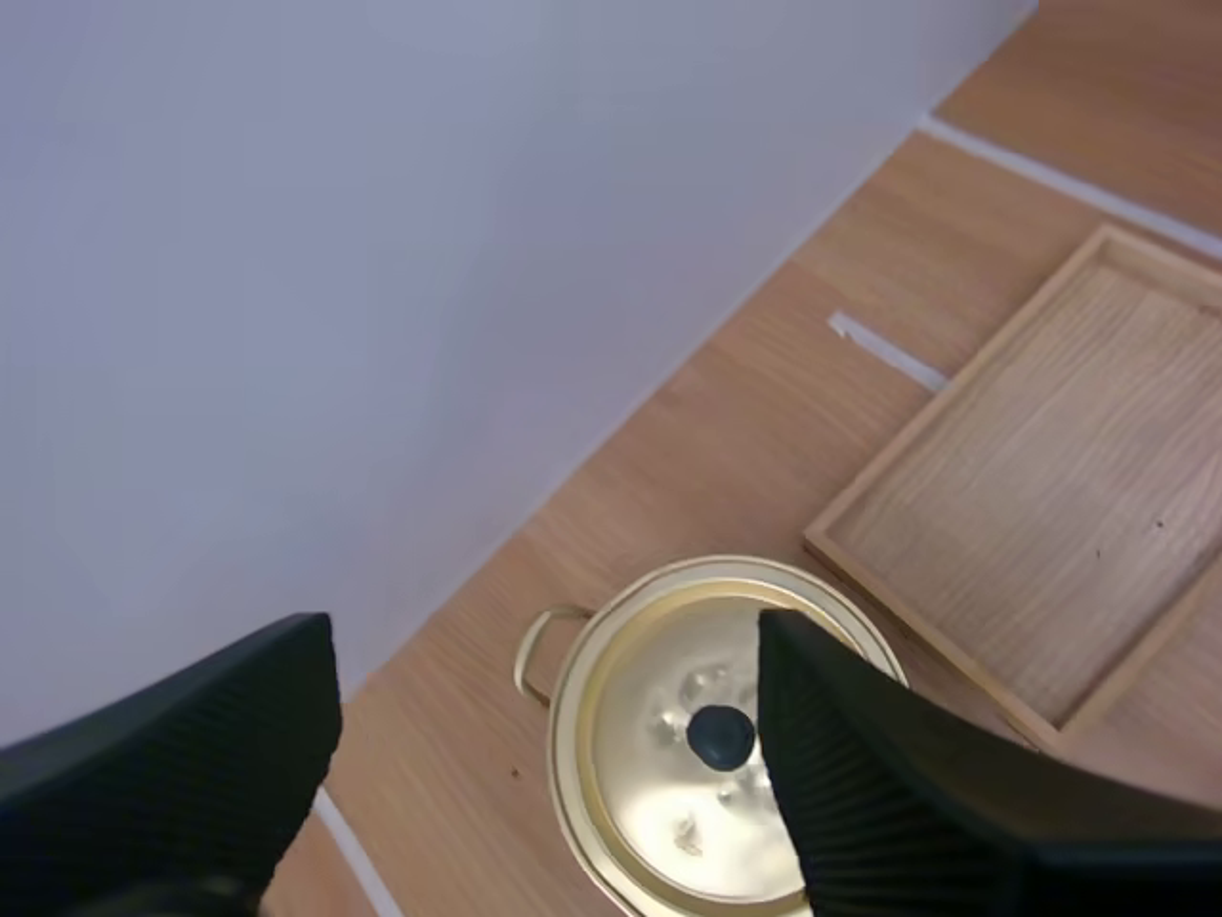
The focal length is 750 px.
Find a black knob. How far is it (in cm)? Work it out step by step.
Position in the image: (718, 730)
Endpoints: (697, 711), (746, 760)
Span in pixels = √((746 - 697)² + (760 - 711)²) = 69 px
Real span ≈ 2.5 cm
Distance = focal length · real span / span in pixels = 750 · 2.5 / 69 = 27.2 cm
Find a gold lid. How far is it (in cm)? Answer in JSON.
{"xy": [659, 778], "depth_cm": 28.3}
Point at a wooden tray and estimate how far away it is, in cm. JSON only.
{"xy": [1033, 526], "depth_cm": 34.5}
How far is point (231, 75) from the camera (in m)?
0.22
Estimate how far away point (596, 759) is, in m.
0.29
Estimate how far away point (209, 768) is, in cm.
8.1
